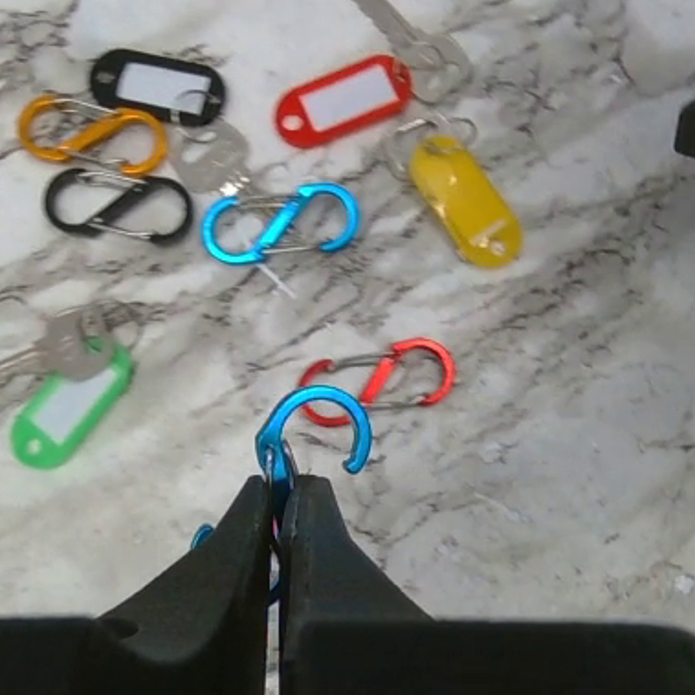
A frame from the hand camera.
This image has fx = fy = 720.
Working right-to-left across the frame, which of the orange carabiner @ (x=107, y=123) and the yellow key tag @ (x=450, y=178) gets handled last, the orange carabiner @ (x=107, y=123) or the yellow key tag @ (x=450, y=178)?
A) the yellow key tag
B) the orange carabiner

B

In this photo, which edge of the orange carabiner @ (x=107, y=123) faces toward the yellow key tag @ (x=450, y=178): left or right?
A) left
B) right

B

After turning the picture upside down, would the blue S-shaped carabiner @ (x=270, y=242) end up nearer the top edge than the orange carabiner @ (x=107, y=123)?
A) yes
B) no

A

